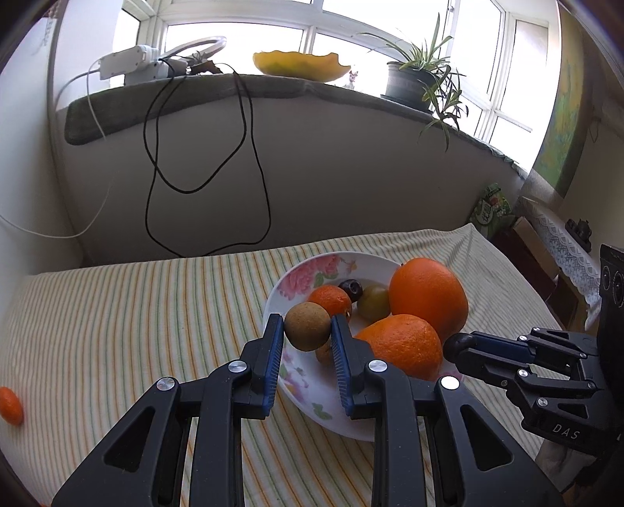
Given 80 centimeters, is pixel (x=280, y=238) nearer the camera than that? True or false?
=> true
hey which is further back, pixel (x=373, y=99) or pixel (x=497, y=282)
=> pixel (x=373, y=99)
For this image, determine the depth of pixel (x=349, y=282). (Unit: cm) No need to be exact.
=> around 21 centimeters
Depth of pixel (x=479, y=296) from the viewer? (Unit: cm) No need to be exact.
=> around 27 centimeters
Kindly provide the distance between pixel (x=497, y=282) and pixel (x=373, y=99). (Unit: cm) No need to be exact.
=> around 40 centimeters
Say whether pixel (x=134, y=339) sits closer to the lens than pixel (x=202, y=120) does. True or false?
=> true
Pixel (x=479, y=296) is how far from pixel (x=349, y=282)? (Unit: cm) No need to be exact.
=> around 22 centimeters
